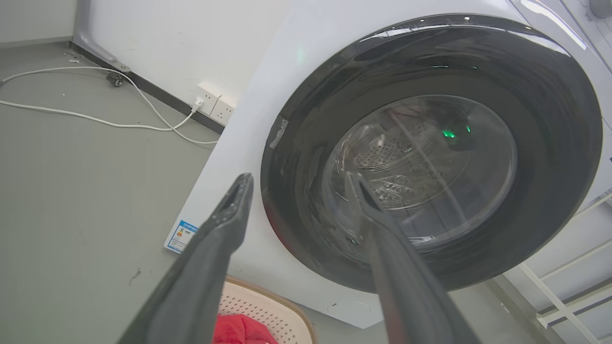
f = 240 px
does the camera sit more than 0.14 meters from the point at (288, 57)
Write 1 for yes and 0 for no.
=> 1
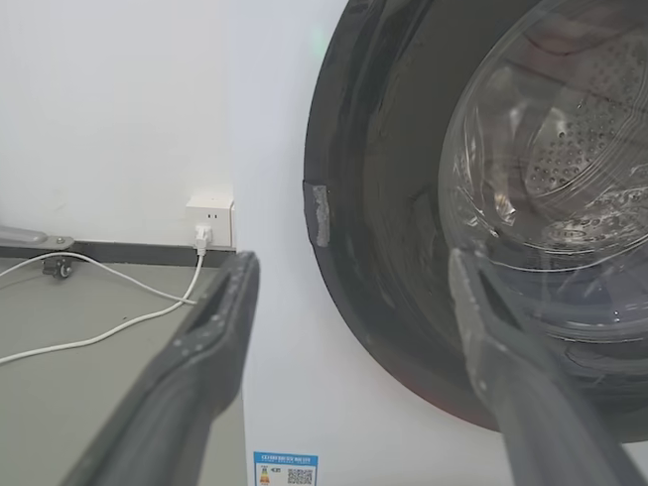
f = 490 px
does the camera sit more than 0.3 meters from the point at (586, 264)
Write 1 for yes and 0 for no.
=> 1
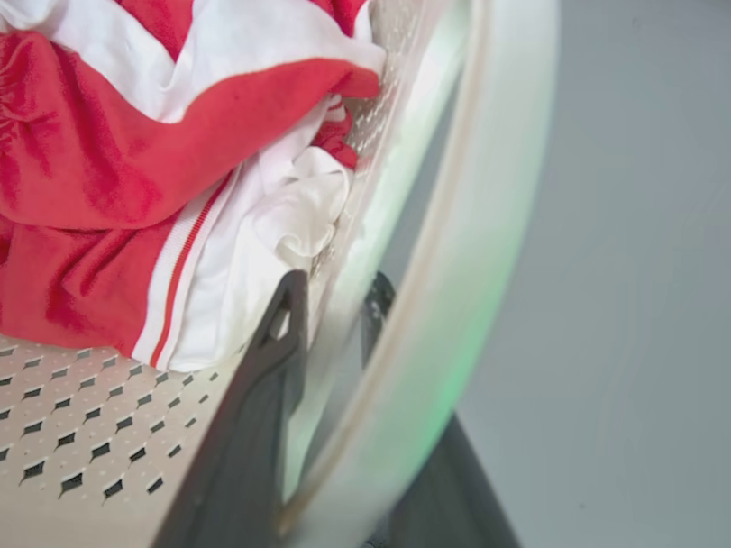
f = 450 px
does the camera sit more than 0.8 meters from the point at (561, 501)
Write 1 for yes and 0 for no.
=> 0
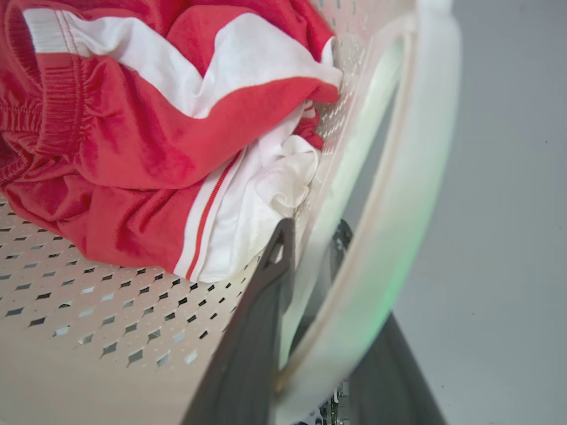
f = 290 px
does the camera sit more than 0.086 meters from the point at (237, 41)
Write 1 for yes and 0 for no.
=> 1
